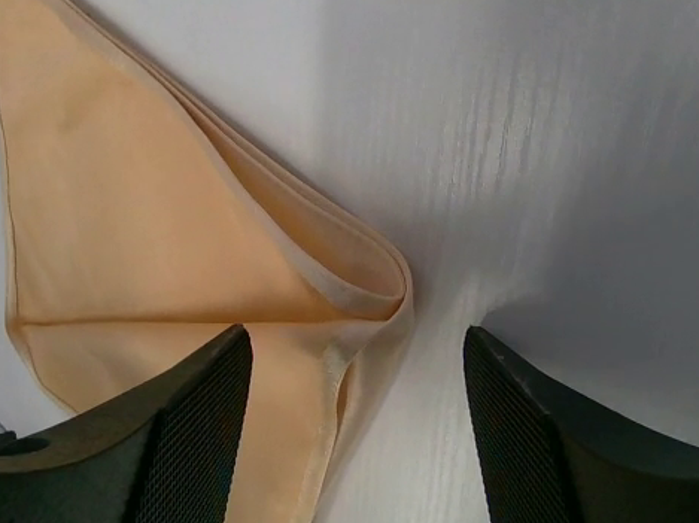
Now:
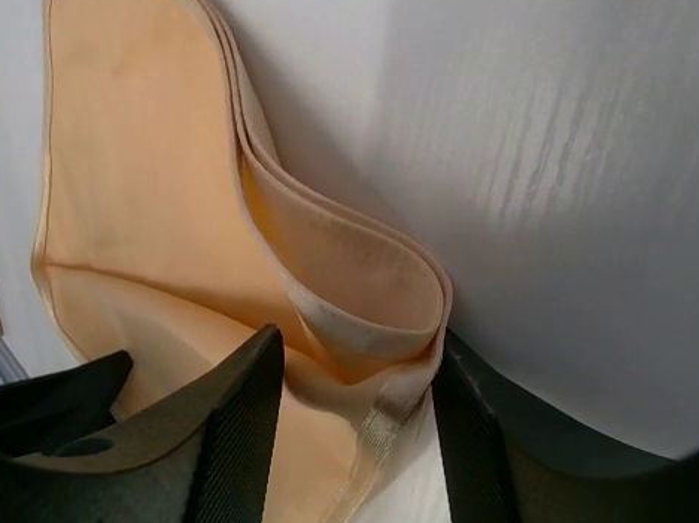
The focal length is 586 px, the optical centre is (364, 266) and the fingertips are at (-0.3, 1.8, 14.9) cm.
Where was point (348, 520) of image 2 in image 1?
[321, 491]
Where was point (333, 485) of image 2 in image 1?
[303, 458]
